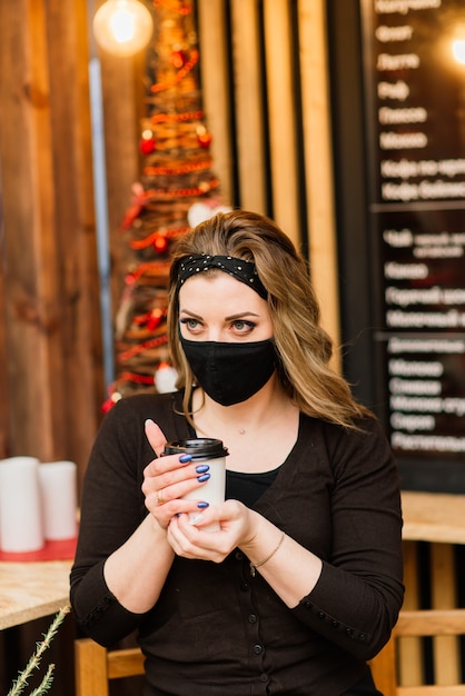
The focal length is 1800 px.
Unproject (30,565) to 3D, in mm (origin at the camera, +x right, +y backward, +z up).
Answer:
(-444, -3956, -478)

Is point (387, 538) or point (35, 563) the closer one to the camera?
point (387, 538)

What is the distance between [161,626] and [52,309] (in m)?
2.52

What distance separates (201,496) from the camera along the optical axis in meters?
2.88

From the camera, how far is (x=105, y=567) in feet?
10.6

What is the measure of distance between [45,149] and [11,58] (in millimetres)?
302

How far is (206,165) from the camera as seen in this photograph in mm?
4972

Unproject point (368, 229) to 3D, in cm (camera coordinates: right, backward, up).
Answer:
(41, -541, 36)

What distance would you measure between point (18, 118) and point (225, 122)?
2.14 feet

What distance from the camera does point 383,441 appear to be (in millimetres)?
3563

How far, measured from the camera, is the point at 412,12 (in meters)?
5.16

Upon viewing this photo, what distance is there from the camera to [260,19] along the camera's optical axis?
18.5 ft

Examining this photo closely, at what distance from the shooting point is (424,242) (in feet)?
17.3

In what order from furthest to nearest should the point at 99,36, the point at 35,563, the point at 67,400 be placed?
1. the point at 67,400
2. the point at 99,36
3. the point at 35,563

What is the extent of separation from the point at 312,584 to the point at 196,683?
0.34 metres

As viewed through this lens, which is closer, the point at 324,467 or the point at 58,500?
the point at 324,467

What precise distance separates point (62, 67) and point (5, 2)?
1.06 ft

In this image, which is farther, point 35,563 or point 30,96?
point 30,96

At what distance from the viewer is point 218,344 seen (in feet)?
10.7

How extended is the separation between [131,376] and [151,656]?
164 cm

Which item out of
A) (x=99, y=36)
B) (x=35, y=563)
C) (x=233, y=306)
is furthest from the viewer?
(x=99, y=36)

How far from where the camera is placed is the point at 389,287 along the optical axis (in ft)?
17.6

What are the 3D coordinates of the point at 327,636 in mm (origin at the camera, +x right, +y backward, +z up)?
(170, -3209, -515)
